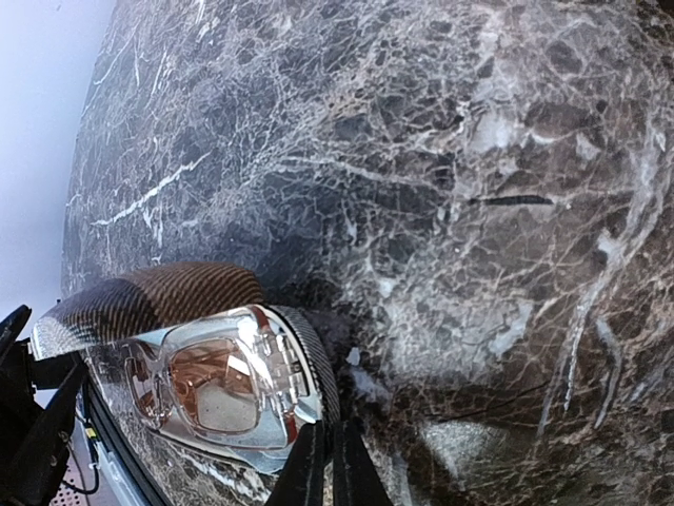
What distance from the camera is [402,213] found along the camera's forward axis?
0.327 ft

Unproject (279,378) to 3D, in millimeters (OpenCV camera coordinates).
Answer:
(-14, 36, 98)

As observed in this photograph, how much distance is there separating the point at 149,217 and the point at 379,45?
18.6 cm

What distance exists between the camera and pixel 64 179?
538 millimetres

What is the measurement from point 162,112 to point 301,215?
0.553 feet

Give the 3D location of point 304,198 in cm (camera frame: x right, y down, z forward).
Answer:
(-0.8, -1.9, 12.5)

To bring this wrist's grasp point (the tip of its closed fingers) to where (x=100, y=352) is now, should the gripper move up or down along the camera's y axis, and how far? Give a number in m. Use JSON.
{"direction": "down", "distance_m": 0.051}

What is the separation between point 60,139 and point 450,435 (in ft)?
2.402

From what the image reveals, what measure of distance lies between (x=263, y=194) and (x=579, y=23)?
0.124 meters

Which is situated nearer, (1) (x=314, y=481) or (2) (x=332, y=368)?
(1) (x=314, y=481)

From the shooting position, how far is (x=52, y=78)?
48.6cm

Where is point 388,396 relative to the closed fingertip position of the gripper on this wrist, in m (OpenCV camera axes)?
(0.018, -0.010, 0.006)

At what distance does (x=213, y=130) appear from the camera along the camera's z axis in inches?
6.75

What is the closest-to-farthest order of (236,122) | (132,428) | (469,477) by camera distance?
(469,477), (236,122), (132,428)

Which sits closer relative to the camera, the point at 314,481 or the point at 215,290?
the point at 314,481

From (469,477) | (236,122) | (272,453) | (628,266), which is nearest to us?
(628,266)

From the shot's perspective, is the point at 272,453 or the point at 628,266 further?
the point at 272,453

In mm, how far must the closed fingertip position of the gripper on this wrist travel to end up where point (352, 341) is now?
31

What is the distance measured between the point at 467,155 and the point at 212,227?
0.121 metres

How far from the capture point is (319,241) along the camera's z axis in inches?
4.72

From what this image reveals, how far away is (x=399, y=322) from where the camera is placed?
9.9 centimetres

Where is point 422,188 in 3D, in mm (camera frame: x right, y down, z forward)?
(26, -18, 96)

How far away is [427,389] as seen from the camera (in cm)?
9.2

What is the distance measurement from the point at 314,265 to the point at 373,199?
0.100 feet

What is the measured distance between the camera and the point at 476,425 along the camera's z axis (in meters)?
0.081

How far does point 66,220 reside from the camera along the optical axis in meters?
0.505

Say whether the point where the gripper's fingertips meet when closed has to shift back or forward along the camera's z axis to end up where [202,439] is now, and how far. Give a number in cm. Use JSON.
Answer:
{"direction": "forward", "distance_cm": 2.5}
